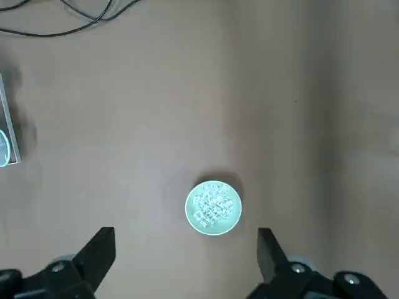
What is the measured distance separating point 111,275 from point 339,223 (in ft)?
2.064

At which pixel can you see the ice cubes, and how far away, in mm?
(213, 205), 611 mm

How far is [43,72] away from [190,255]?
608 mm

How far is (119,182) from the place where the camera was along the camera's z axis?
63.0cm

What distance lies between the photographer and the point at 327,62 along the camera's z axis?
23.62 inches

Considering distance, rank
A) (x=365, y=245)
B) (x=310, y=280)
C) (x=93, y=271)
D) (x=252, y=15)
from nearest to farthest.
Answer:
(x=310, y=280) < (x=93, y=271) < (x=252, y=15) < (x=365, y=245)

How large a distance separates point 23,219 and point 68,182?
0.159 meters

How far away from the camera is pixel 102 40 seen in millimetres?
599

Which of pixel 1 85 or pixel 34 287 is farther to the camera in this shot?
pixel 1 85

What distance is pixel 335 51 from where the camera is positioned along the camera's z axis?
59.7 cm

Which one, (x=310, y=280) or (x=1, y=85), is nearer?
(x=310, y=280)

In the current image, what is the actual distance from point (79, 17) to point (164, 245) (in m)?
0.622

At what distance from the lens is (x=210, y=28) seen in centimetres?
59.5

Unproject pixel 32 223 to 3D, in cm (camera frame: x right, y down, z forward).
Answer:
(-45.0, 19.0, 64.2)

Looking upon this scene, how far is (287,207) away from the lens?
0.633m

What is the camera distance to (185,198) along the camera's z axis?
63.3 centimetres

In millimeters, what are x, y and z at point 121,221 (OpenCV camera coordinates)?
(-210, 184, 640)

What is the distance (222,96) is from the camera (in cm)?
60.9
